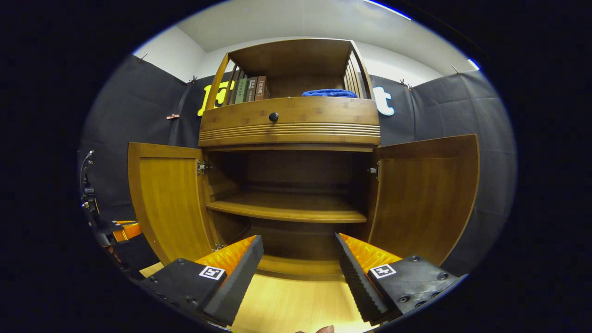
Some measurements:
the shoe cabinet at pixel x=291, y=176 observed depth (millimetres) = 774
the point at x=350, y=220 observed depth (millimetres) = 391
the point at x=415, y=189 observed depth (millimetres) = 195
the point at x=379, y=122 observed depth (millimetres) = 333
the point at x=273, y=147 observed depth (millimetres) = 382
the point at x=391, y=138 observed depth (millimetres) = 863
